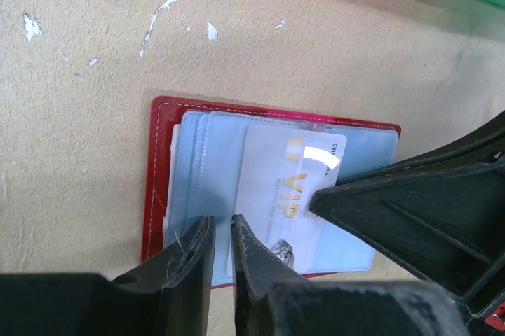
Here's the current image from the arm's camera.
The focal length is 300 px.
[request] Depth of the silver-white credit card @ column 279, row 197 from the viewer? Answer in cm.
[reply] 16.3
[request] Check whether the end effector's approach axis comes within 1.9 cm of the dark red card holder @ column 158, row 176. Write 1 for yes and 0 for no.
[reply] 0
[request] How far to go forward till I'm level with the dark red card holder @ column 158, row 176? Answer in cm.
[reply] 1.4
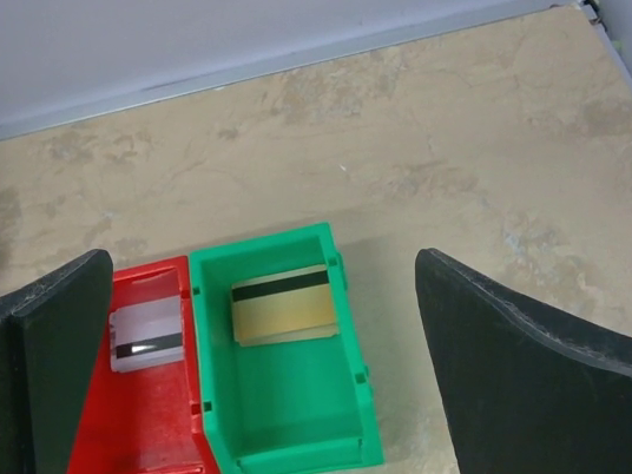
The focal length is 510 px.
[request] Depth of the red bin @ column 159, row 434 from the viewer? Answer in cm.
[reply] 44.3
